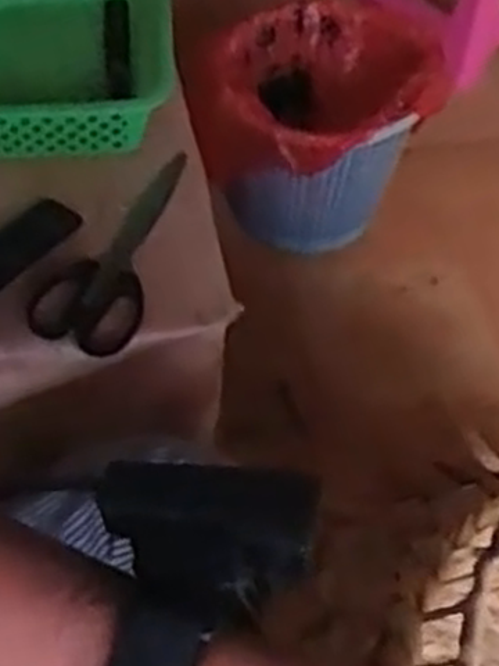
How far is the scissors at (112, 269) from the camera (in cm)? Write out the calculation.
Edge pixels: (27, 315), (187, 157)
Actual size across the view ≈ 16.2 cm
Apparent size = sqrt((187 - 27)^2 + (315 - 157)^2) = 225 px
Focal length ≈ 1030 px
Distance = focal length * actual size / apparent size = 1030 * 16.2 / 225 = 74.2 cm
